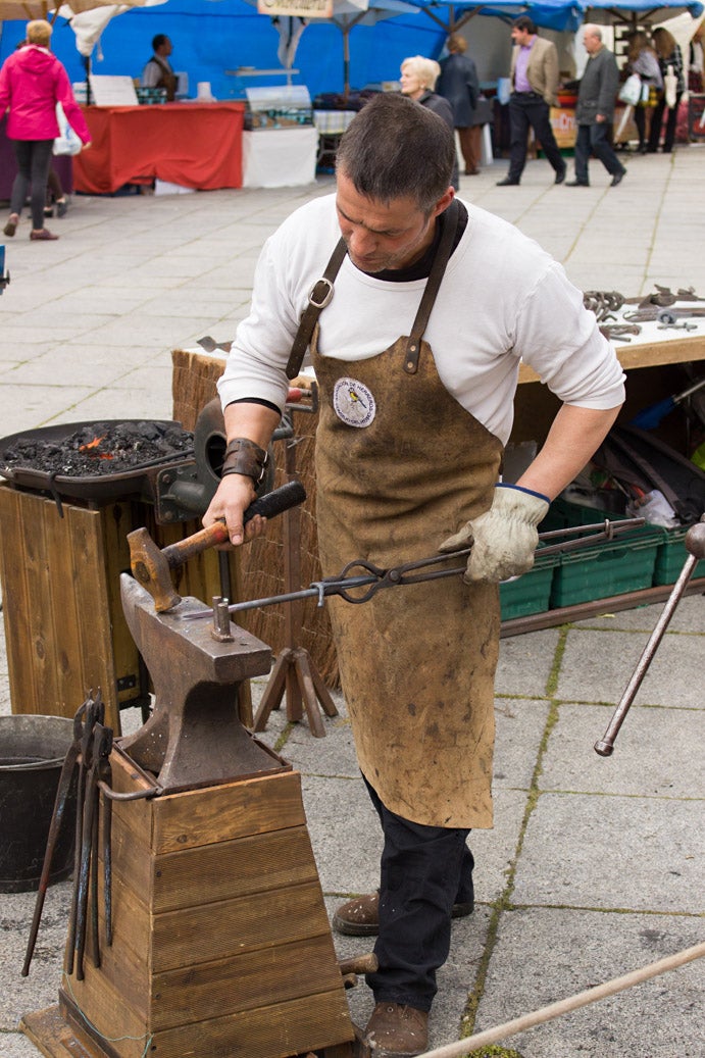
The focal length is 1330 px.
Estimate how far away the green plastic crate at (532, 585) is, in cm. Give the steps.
Opposite edges: (538, 556), (538, 614)
True size ≈ 20.9 cm
Size in the image = 614 − 556 = 58 px
Distance from the camera = focal length × true size ÷ size in the image = 1330 × 20.9 ÷ 58 = 479.3 cm
